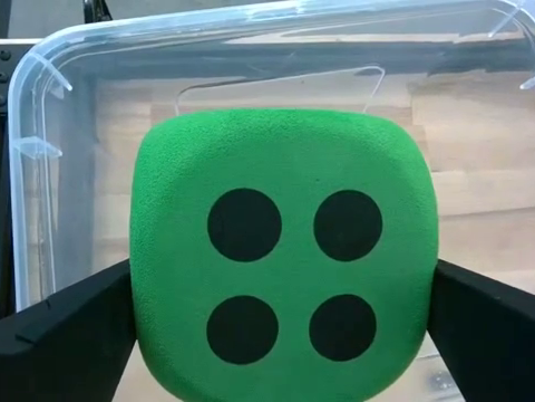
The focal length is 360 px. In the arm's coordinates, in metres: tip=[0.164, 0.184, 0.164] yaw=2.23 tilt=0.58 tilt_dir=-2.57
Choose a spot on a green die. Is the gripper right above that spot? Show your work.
Green die: pixel (282, 284)
Going straight down, the gripper lands at: (282, 267)
Error right in the image ≈ -0.003 m
Error up in the image ≈ -0.005 m
Image right, in the arm's axes = (cos(yaw), sin(yaw)) = (cos(2.23), sin(2.23)) = (-0.612, 0.790)
Image up, in the arm's axes = (-sin(yaw), cos(yaw)) = (-0.790, -0.612)
Move = error right × image right + error up × image up = -0.003 × (-0.612, 0.790) + (-0.005) × (-0.790, -0.612) = (0.006, 0.001) m
Target = tip + move = (0.164, 0.184) + (0.006, 0.001) = (0.170, 0.185) m
Length of the move = √(0.006² + 0.001²) = 0.006 m
Lined up (within 0.02 m)? 0.006 < 0.02, so yes
